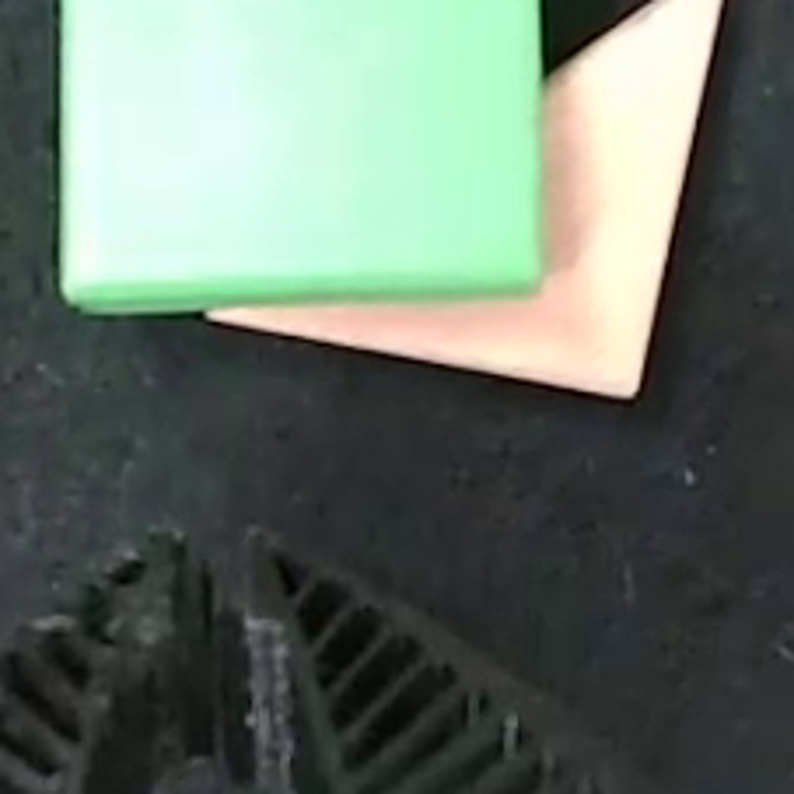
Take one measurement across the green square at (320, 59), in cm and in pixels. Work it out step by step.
Real size ≈ 3.5 cm
Opposite edges: (59, 65), (539, 55)
Size in pixels = √((539 - 59)² + (65 - 55)²) = 480 px
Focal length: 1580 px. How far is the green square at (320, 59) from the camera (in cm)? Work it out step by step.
Distance from the camera = focal length × real size / size in pixels = 1580 × 3.5 / 480 = 11.5 cm
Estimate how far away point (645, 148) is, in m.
0.12
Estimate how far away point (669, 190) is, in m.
0.12
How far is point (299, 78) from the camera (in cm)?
11.4
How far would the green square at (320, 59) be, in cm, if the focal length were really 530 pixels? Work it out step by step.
Distance from the camera = focal length × real size / size in pixels = 530 × 3.5 / 480 = 3.9 cm
